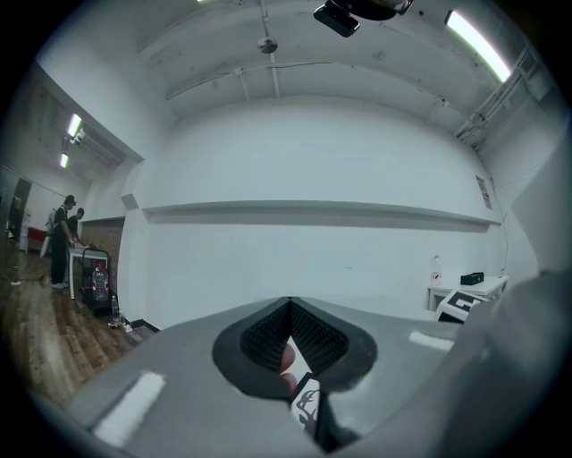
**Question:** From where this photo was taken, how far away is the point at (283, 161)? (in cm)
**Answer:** 101.5 centimetres

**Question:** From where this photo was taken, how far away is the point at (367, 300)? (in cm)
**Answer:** 85.1 centimetres

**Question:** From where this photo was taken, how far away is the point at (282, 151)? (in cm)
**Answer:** 103.8 centimetres

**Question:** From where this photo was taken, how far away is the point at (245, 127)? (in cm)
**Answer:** 115.3 centimetres

